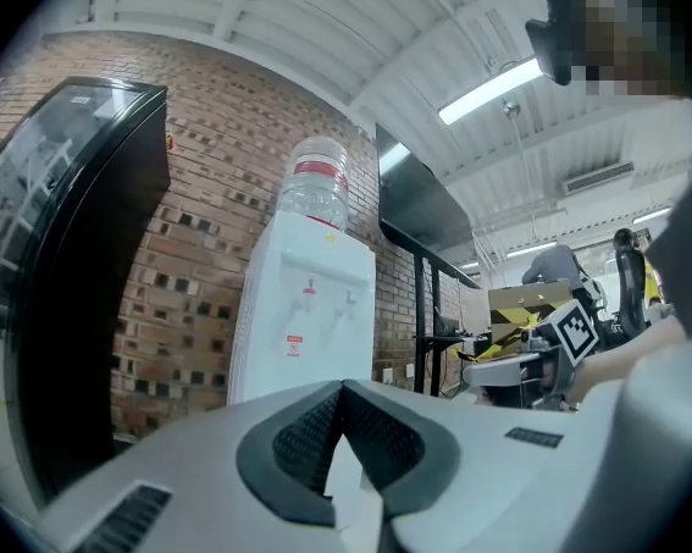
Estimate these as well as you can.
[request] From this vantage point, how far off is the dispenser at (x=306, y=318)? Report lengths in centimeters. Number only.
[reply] 39.6
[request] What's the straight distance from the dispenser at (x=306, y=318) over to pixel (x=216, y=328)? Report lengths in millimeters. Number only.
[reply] 420
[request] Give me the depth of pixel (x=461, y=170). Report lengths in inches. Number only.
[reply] 98.6
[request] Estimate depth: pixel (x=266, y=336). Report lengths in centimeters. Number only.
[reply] 31.9
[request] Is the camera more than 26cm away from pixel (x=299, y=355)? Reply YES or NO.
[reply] YES
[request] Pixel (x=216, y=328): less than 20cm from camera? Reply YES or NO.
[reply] NO
